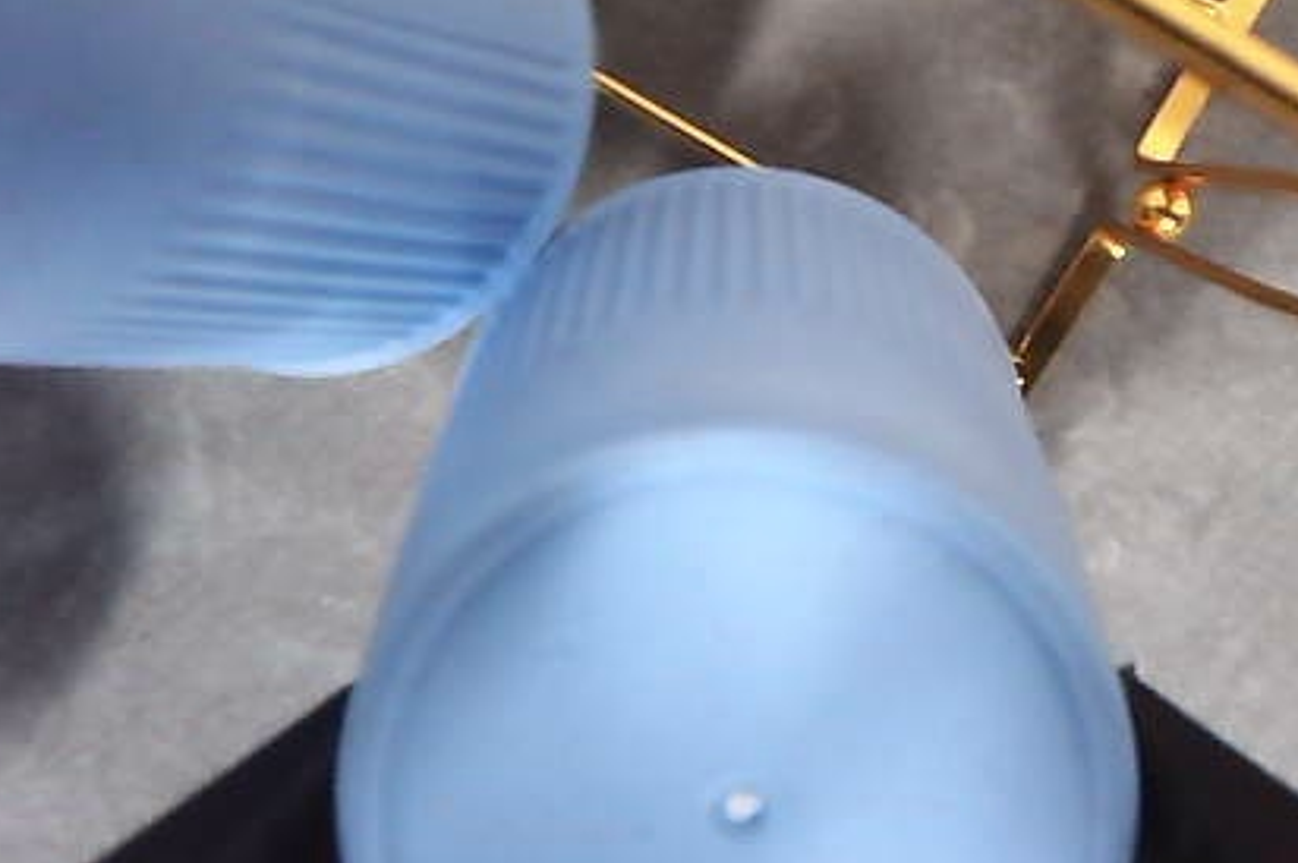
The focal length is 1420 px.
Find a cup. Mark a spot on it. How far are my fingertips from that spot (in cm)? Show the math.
Where the fingertips would meet: pixel (742, 727), depth ≈ 12.3 cm
Cup: pixel (738, 798), depth ≈ 9.9 cm
Ahead = object depth − fingertip depth = 9.9 − 12.3 = -2.4 cm
Right of the fingertips ≈ 0.0 cm
Down from the fingertips ≈ -0.1 cm
Straight-line distance = √(ahead² + right² + down²) = √((-2.4)² + 0.0² + (-0.1)²) = 2.4 cm
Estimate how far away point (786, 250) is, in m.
0.121
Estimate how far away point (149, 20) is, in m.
0.105
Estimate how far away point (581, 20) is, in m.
0.181
